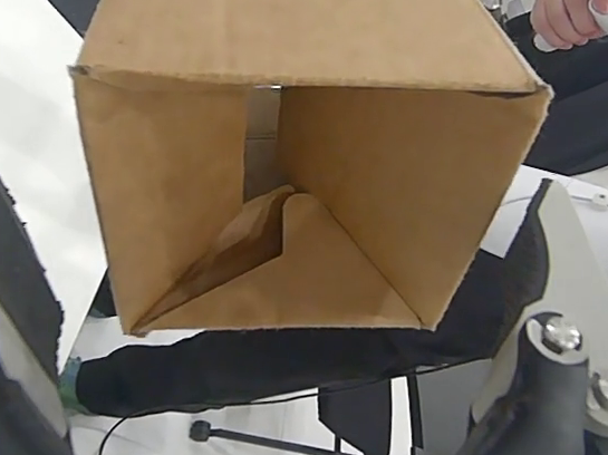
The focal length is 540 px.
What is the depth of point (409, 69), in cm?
9.0
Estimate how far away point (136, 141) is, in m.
0.100
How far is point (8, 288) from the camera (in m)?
0.085
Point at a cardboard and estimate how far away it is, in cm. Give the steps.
Pixel: (360, 78)
Endpoints: (75, 91), (534, 133)
Span in pixels = sqrt((534 - 75)^2 + (133 - 91)^2) = 461 px
True span ≈ 7.8 cm
Distance from the camera = focal length * true span / span in pixels = 540 * 7.8 / 461 = 9.1 cm
